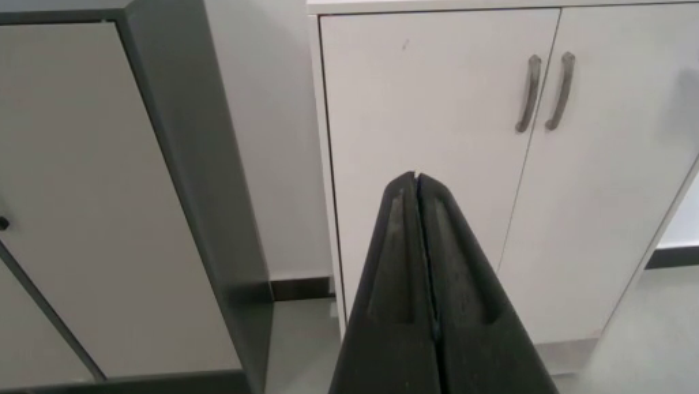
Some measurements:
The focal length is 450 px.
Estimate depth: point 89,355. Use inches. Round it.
28 inches
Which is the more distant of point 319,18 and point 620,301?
point 620,301
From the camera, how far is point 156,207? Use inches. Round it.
21 inches
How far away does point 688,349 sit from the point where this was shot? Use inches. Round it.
34 inches
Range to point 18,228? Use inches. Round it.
22 inches
